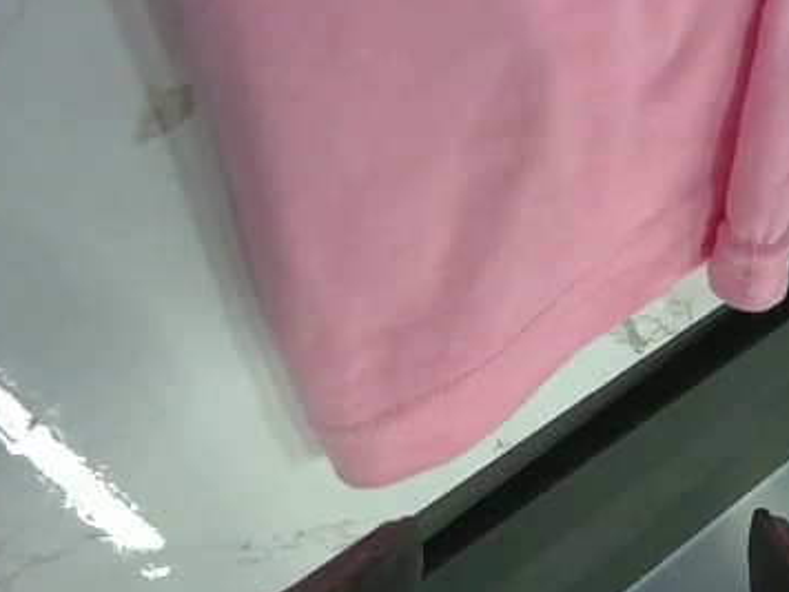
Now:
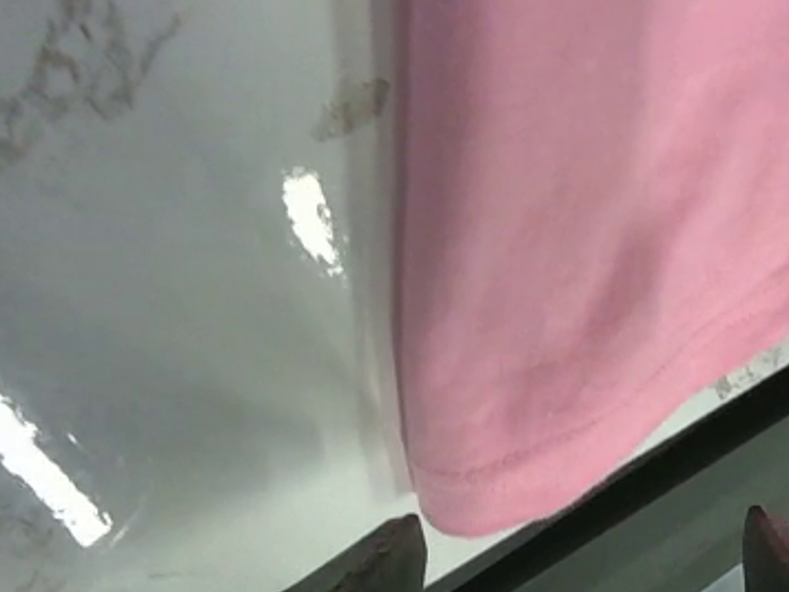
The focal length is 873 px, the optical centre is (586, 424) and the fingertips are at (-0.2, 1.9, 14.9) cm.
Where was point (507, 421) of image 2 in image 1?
[381, 377]
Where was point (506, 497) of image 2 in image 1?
[400, 448]
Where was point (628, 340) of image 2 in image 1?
[489, 296]
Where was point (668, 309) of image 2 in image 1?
[527, 266]
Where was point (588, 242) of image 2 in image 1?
[420, 210]
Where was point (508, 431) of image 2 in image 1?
[385, 386]
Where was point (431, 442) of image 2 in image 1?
[314, 401]
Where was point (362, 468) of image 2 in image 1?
[265, 425]
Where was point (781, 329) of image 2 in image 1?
[666, 278]
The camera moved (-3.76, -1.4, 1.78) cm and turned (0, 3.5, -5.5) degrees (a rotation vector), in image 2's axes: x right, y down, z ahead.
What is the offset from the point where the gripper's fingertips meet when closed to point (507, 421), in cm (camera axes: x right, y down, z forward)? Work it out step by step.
Match in image 1: (381, 377)
Lens distortion: small
Without the rotation = (381, 377) rotated by (0, -3.5, 5.5) degrees = (330, 354)
Disparity in x = 330 - 507 = -177 px
Pixels from centre = 330 - 586 = -256 px
Depth = (focal length * move right - pixels from centre * move ahead) / disparity = (873 * (-3.76) - (-256) * 1.78) / (-177) = (-3282.48 - (-455.68)) / (-177) = -2826.8 / (-177) = 16.0 cm
Right of the camera = (x - centre x) * depth / focal length = (507 - 586) * 16.0 / 873 = -1.4 cm
Down from the camera = (y - centre y) * depth / focal length = (421 - 424) * 16.0 / 873 = -0.1 cm
Offset = (right, down, depth) - fingertips = (-1.4, -0.1, 16.0) - (-0.2, 1.9, 14.9) = (-1.2, -2.0, 1.1) cm
Between the fingers? no
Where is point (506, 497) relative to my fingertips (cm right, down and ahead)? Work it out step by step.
Match in image 1: (400, 448)
Lens distortion: small
Without the rotation = (400, 448) rotated by (0, -3.5, 5.5) degrees = (342, 428)
Disparity in x = 342 - 506 = -164 px
Pixels from centre = 342 - 586 = -244 px
Depth = (focal length * move right - pixels from centre * move ahead) / disparity = (873 * (-3.76) - (-244) * 1.78) / (-164) = (-3282.48 - (-434.32)) / (-164) = -2848.16 / (-164) = 17.4 cm
Right of the camera = (x - centre x) * depth / focal length = (506 - 586) * 17.4 / 873 = -1.6 cm
Down from the camera = (y - centre y) * depth / focal length = (497 - 424) * 17.4 / 873 = 1.5 cm
Offset = (right, down, depth) - fingertips = (-1.6, 1.5, 17.4) - (-0.2, 1.9, 14.9) = (-1.4, -0.4, 2.5) cm
Between the fingers? no
